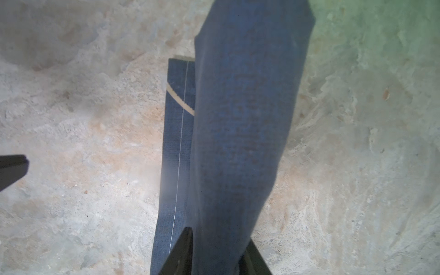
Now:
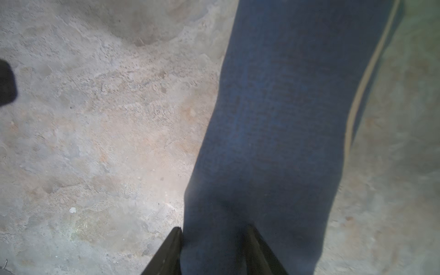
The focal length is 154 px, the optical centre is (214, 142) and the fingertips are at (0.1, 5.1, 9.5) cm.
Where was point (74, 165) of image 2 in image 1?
out of view
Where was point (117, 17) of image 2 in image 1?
[9, 44]
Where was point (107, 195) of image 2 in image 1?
[32, 218]
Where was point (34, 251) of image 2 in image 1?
out of view
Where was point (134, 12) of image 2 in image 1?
[26, 39]
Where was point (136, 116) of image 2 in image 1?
[48, 138]
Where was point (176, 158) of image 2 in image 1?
[95, 170]
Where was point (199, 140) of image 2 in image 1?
[113, 150]
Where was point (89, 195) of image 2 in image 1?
[13, 223]
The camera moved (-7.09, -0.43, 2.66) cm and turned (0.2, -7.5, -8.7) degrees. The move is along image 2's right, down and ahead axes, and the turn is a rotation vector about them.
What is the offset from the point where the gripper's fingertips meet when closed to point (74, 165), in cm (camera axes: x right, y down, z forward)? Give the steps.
Match in image 1: out of view, so can't triangulate
Depth ≈ 17.4 cm
Right of the camera ≈ -15.8 cm
Down from the camera ≈ 2.4 cm
Offset = (right, down, depth) − fingertips = (-15.8, 2.4, 17.4) − (0.1, 5.1, 9.5) = (-15.9, -2.7, 7.9) cm
Between the fingers? no
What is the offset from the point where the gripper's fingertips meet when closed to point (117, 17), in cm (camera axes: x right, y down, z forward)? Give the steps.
Match in image 1: (9, 44)
Lens distortion: small
Without the rotation = (9, 44) rotated by (-0.2, 7.5, 8.7) degrees = (71, 34)
Disparity in x = 71 − 117 = -46 px
Pixels from centre = 71 − 214 = -143 px
Depth = (focal length × move right − pixels from centre × move ahead) / disparity = (154 × (-7.09) − (-143) × 2.66) / (-46) = (-1091.86 − (-380.38)) / (-46) = -711.48 / (-46) = 15.5 cm
Right of the camera ≈ -9.8 cm
Down from the camera ≈ -11.8 cm
Offset = (right, down, depth) − fingertips = (-9.8, -11.8, 15.5) − (0.1, 5.1, 9.5) = (-9.9, -16.9, 6.0) cm
Between the fingers? no
